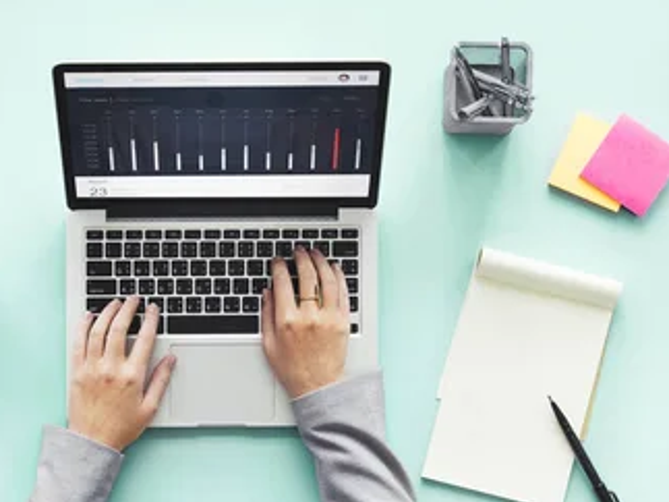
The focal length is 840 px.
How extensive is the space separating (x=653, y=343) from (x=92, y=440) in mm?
669

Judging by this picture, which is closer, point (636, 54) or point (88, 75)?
point (88, 75)

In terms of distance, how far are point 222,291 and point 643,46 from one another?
597 mm

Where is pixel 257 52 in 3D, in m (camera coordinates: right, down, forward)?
(-0.09, -0.24, 1.02)

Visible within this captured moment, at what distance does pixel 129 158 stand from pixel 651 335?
25.7 inches

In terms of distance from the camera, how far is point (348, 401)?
953 millimetres

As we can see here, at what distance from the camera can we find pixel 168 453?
3.21 feet

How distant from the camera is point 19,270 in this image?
97 centimetres

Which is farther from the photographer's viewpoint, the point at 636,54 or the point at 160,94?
the point at 636,54

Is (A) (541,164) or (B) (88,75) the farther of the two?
(A) (541,164)

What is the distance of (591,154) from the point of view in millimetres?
1050

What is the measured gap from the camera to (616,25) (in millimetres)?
1066

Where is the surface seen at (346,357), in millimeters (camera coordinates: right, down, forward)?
(13, 122, 975)

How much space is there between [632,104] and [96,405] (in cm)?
74

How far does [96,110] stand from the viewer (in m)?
0.88

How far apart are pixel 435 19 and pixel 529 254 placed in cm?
31

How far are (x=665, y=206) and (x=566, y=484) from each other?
35 cm

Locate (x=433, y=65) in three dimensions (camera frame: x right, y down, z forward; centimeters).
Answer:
(12, -23, 104)

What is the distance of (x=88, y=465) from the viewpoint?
3.01ft

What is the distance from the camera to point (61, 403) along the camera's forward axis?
970 mm

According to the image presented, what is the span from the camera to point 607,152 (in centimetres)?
105
